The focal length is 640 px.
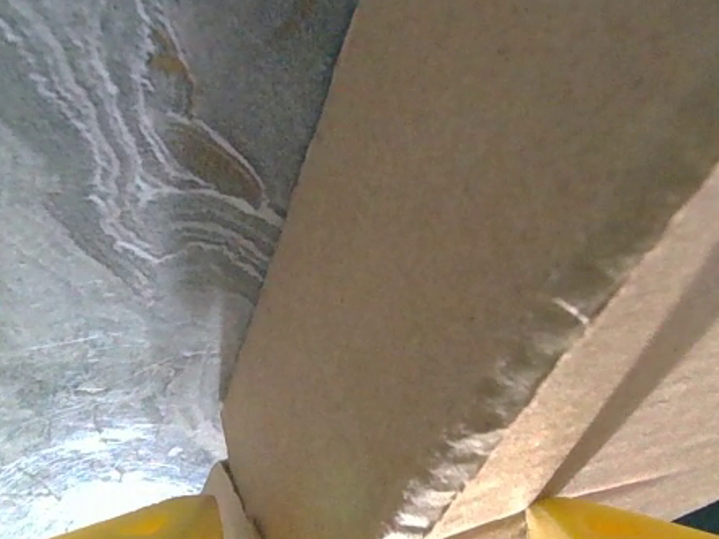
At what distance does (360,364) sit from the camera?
0.225ft

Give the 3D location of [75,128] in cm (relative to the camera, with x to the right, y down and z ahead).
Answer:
(-2.9, -1.4, 6.5)

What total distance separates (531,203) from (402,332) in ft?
0.065

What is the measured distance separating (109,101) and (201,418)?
5.9 cm

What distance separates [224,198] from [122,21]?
2.4cm

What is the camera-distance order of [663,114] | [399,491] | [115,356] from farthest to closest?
1. [115,356]
2. [399,491]
3. [663,114]

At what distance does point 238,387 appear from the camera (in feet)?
0.320

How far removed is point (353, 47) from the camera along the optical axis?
6.8 cm

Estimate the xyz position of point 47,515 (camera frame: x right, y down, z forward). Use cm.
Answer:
(-5.3, 4.2, 10.5)

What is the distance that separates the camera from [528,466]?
7.4 cm

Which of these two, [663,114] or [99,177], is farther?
[99,177]

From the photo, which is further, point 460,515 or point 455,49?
point 460,515

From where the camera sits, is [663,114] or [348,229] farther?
[348,229]

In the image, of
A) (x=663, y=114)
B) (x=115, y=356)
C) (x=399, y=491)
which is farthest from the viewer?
(x=115, y=356)

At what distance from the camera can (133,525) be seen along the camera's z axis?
0.259 feet

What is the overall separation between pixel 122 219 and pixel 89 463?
0.049 metres

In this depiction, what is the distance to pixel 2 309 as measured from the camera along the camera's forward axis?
75 millimetres

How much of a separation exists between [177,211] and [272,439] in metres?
0.034

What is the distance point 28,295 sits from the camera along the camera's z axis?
76mm

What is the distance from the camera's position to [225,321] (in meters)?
0.093

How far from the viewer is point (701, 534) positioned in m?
0.072

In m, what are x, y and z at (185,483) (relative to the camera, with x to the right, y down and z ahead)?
(-0.032, 0.040, 0.117)

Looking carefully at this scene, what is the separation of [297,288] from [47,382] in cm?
3.7
